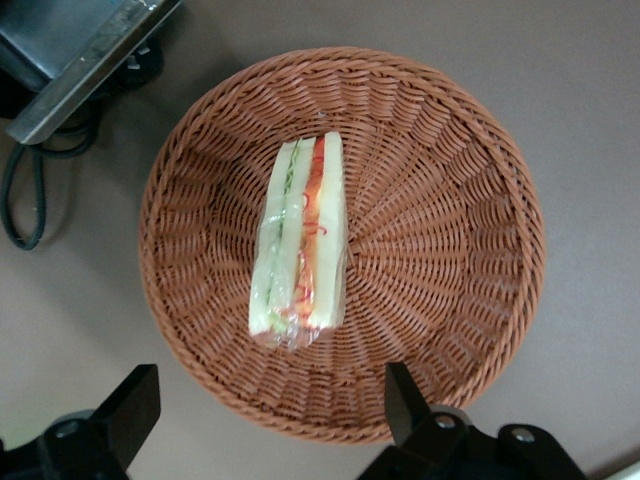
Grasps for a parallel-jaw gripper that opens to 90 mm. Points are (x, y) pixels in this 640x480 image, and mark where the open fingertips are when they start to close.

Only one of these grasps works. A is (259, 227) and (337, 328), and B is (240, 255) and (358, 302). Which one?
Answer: B

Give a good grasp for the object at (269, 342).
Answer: [[245, 267], [351, 257]]

